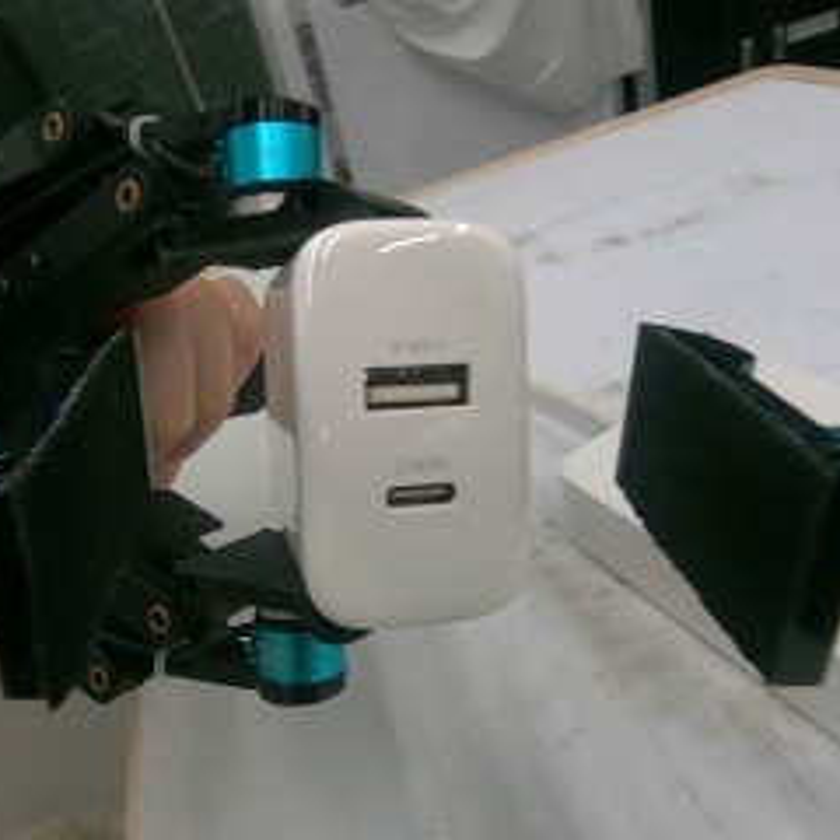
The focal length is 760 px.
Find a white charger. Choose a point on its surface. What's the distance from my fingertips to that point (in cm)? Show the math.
Where the fingertips would meet: pixel (384, 463), depth ≈ 11.2 cm
White charger: pixel (393, 306), depth ≈ 8.8 cm
Forward = object depth − fingertip depth = 8.8 − 11.2 = -2.4 cm
Right of the fingertips ≈ -0.1 cm
Down from the fingertips ≈ -2.0 cm
Total distance = √(forward² + right² + down²) = √((-2.4)² + (-0.1)² + (-2.0)²) = 3.1 cm
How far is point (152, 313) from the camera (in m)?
0.17
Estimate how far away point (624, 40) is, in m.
1.62
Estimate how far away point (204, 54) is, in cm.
173.3
